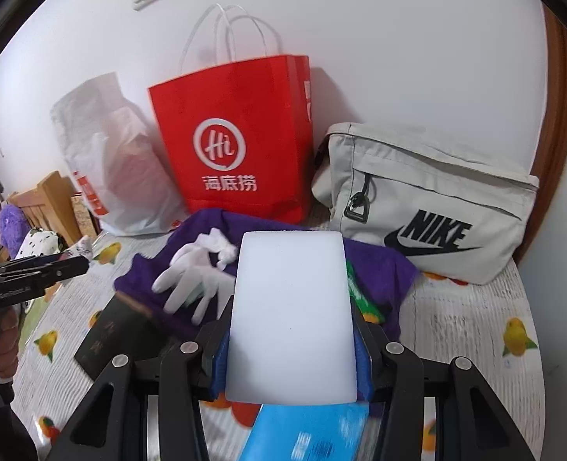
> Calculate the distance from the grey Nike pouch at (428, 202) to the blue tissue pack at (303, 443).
about 286 millimeters
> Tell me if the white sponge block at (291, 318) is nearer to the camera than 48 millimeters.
no
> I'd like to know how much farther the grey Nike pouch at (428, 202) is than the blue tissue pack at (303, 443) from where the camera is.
about 128 millimeters
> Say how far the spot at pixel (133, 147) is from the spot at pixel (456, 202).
about 518 millimeters
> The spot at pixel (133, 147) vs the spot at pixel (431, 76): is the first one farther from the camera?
yes
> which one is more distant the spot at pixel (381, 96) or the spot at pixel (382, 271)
the spot at pixel (381, 96)
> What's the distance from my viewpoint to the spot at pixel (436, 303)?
about 264 millimeters
